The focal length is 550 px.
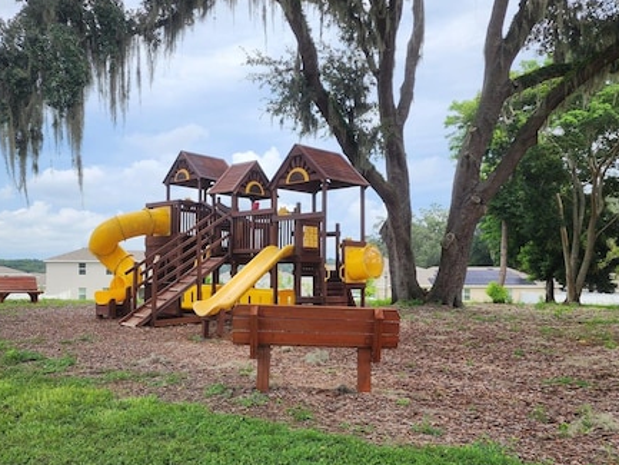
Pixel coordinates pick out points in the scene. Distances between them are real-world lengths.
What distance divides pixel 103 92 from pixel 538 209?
17320mm

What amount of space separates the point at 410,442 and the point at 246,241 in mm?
8514

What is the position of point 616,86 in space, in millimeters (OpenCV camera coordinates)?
(10753, -5138, 20679)

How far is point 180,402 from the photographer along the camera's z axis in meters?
4.39

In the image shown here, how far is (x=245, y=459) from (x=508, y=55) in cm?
1254

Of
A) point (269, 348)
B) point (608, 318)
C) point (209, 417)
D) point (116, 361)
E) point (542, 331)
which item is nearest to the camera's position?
point (209, 417)

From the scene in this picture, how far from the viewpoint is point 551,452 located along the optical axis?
3.61 metres

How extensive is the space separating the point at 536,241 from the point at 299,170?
17059mm

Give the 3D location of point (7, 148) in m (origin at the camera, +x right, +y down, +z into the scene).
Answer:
(-6.77, -1.90, 11.81)

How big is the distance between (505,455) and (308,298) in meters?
8.08

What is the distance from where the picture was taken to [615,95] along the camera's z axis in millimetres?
20340

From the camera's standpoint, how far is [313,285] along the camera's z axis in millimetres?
12145

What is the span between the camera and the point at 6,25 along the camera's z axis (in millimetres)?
11251

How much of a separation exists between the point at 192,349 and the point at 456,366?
131 inches

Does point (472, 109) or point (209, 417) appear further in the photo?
point (472, 109)

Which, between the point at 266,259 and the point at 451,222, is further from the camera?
the point at 451,222

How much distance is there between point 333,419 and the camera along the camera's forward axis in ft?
13.3

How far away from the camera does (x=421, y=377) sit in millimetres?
5734

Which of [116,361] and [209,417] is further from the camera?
[116,361]

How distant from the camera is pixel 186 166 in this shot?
13040mm

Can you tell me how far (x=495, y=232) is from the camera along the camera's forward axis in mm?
27536

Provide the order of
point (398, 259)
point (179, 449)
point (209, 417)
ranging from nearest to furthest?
point (179, 449) → point (209, 417) → point (398, 259)

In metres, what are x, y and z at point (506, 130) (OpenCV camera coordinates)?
(7.30, -3.79, 21.49)
